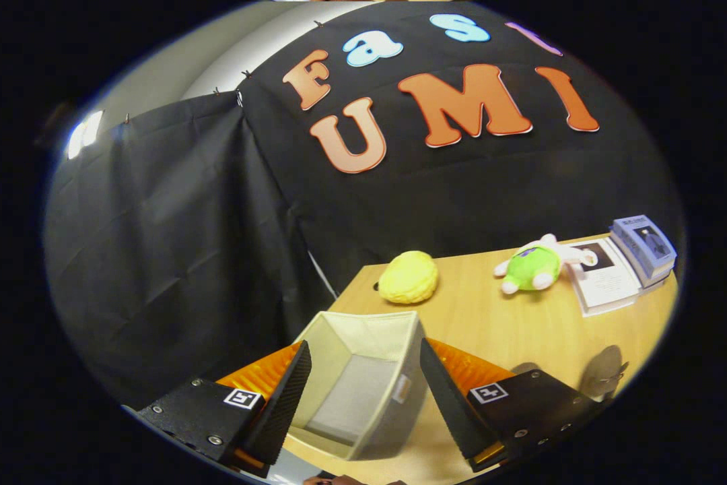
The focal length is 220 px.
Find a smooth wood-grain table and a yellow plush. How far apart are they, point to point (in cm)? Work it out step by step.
Smooth wood-grain table: pixel (519, 330), depth ≈ 33.0 cm
Yellow plush: pixel (407, 276), depth ≈ 52.9 cm
Offset in the image plane ≈ 22.7 cm
Depth offset = 52.9 - 33.0 = 19.9 cm
Total distance = √(offset in the image plane² + depth offset²) = √(22.7² + 19.9²) = 30.2 cm
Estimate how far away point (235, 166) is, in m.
0.830
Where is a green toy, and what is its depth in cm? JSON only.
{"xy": [532, 268], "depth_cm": 35.0}
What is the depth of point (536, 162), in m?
0.463
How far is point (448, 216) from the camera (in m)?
0.724
